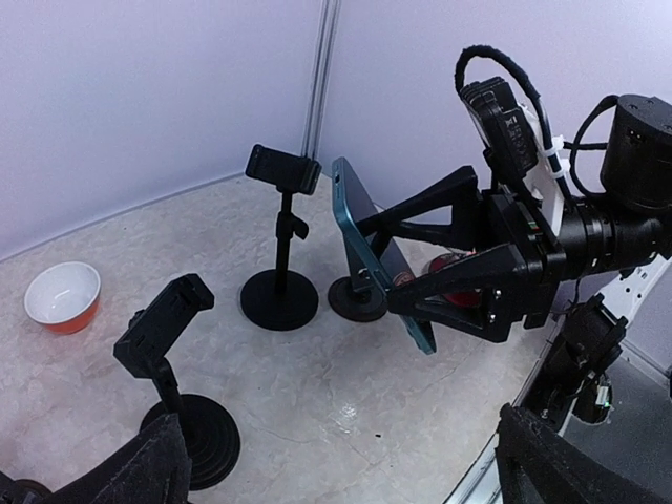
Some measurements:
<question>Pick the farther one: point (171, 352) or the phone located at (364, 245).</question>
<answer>Point (171, 352).</answer>
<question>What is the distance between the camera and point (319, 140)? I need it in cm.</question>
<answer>95.8 cm.</answer>
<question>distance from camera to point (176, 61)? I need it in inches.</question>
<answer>23.1 in.</answer>
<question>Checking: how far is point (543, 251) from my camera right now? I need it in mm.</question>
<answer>178 mm.</answer>
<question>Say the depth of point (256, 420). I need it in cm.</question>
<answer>38.0 cm.</answer>
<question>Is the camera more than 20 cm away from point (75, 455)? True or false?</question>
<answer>True.</answer>
